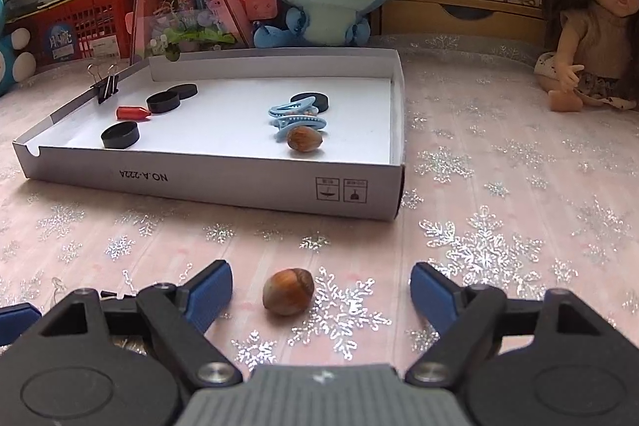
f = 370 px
If someone denied that the blue hair clip at <294, 109> is farther from the camera than the hazelnut at <289, 291>, would they be wrong or right?
=> wrong
With equal real widths, which would appear wider in the image: the hazelnut at <289, 291> or the blue hair clip at <294, 109>?
=> the hazelnut
